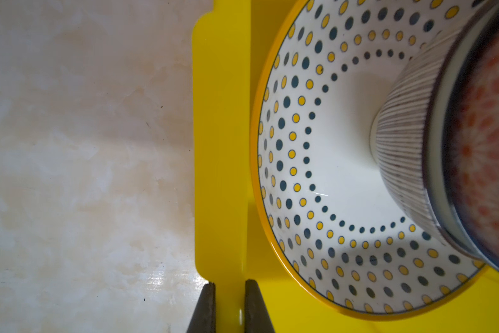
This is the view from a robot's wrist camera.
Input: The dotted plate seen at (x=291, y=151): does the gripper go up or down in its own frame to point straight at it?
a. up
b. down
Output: a
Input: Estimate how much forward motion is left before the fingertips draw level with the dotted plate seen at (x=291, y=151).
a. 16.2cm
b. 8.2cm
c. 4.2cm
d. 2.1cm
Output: b
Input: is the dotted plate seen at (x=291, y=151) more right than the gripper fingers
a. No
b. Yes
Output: b
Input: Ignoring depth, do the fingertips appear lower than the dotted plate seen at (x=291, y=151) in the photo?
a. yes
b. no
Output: a
